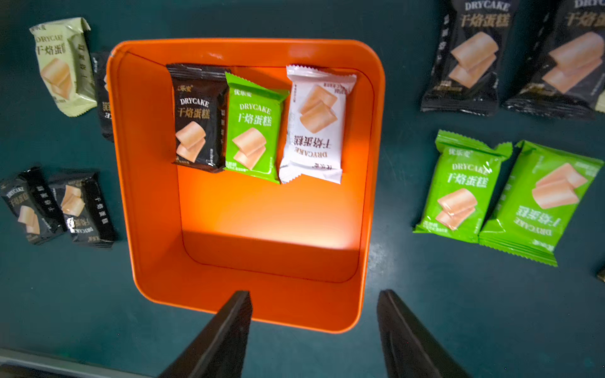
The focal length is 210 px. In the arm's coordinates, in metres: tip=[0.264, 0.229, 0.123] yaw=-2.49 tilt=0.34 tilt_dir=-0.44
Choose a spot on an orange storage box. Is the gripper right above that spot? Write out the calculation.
Orange storage box: at (225, 232)
Spot straight below the gripper: (330, 224)
Gap right in the picture ~ -0.108 m
Gap up in the picture ~ -0.015 m
Picture right, in the arm's axes = (cos(yaw), sin(yaw)) = (cos(-2.49), sin(-2.49)) = (-0.795, -0.606)
Picture up, in the arm's axes = (-sin(yaw), cos(yaw)) = (0.606, -0.795)
Move = gap right * picture right + gap up * picture up = -0.108 * (-0.795, -0.606) + (-0.015) * (0.606, -0.795) = (0.077, 0.077) m
Target = tip + move = (0.264, 0.229) + (0.077, 0.077) = (0.341, 0.306) m
Distance to move = sqrt(0.077**2 + 0.077**2) = 0.109 m
Lined up (within 0.02 m)? 0.109 >= 0.02, so no
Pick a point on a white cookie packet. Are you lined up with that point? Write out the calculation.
White cookie packet: at (320, 92)
Spot straight below the gripper: (330, 224)
Gap right in the picture ~ -0.010 m
Gap up in the picture ~ 0.107 m
Picture right, in the arm's axes = (cos(yaw), sin(yaw)) = (cos(-2.49), sin(-2.49)) = (-0.795, -0.606)
Picture up, in the arm's axes = (-sin(yaw), cos(yaw)) = (0.606, -0.795)
Move = gap right * picture right + gap up * picture up = -0.010 * (-0.795, -0.606) + 0.107 * (0.606, -0.795) = (0.073, -0.079) m
Target = tip + move = (0.264, 0.229) + (0.073, -0.079) = (0.337, 0.150) m
Distance to move = sqrt(0.073**2 + (-0.079)**2) = 0.108 m
Lined up (within 0.02 m)? 0.108 >= 0.02, so no
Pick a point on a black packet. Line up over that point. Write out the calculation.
Black packet: at (477, 20)
Spot straight below the gripper: (330, 224)
Gap right in the picture ~ 0.096 m
Gap up in the picture ~ 0.148 m
Picture right, in the arm's axes = (cos(yaw), sin(yaw)) = (cos(-2.49), sin(-2.49)) = (-0.795, -0.606)
Picture up, in the arm's axes = (-sin(yaw), cos(yaw)) = (0.606, -0.795)
Move = gap right * picture right + gap up * picture up = 0.096 * (-0.795, -0.606) + 0.148 * (0.606, -0.795) = (0.013, -0.176) m
Target = tip + move = (0.264, 0.229) + (0.013, -0.176) = (0.277, 0.053) m
Distance to move = sqrt(0.013**2 + (-0.176)**2) = 0.176 m
Lined up before moving (within 0.02 m)? 0.176 >= 0.02, so no
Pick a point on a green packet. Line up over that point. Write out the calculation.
Green packet: at (467, 169)
Spot straight below the gripper: (330, 224)
Gap right in the picture ~ 0.104 m
Gap up in the picture ~ 0.053 m
Picture right, in the arm's axes = (cos(yaw), sin(yaw)) = (cos(-2.49), sin(-2.49)) = (-0.795, -0.606)
Picture up, in the arm's axes = (-sin(yaw), cos(yaw)) = (0.606, -0.795)
Move = gap right * picture right + gap up * picture up = 0.104 * (-0.795, -0.606) + 0.053 * (0.606, -0.795) = (-0.051, -0.105) m
Target = tip + move = (0.264, 0.229) + (-0.051, -0.105) = (0.213, 0.124) m
Distance to move = sqrt((-0.051)**2 + (-0.105)**2) = 0.117 m
Lined up before moving (within 0.02 m)? 0.117 >= 0.02, so no
